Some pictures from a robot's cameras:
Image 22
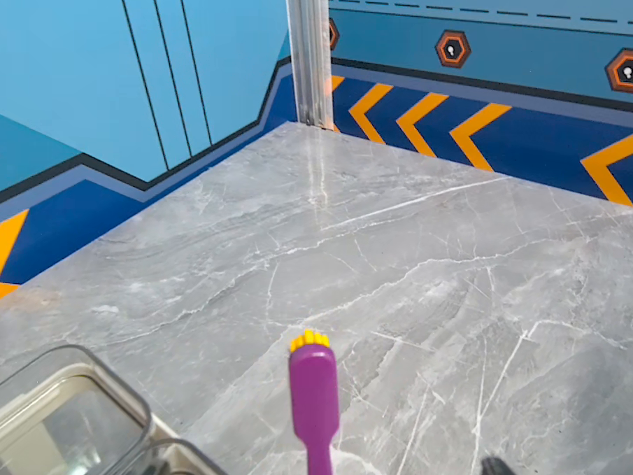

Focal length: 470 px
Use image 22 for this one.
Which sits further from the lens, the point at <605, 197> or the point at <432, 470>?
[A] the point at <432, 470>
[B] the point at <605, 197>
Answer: [B] the point at <605, 197>
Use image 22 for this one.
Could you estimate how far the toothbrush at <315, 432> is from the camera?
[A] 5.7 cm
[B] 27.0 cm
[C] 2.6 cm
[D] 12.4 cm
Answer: [D] 12.4 cm
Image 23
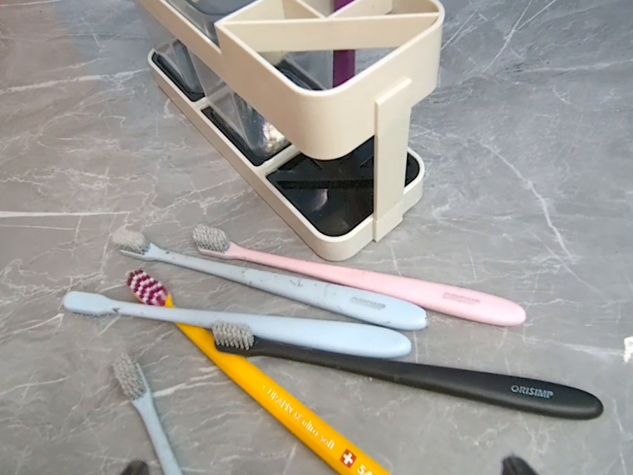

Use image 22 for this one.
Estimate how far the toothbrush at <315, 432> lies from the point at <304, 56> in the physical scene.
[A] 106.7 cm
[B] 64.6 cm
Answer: [B] 64.6 cm
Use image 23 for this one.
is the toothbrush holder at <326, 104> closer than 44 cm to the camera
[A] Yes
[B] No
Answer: [A] Yes
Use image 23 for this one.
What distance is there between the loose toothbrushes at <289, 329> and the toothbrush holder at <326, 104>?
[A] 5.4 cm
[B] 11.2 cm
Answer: [B] 11.2 cm
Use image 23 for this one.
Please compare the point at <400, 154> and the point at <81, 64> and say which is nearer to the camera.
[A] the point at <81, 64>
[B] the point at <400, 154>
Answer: [B] the point at <400, 154>
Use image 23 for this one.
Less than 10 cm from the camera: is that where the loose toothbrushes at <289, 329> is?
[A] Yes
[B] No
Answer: [B] No
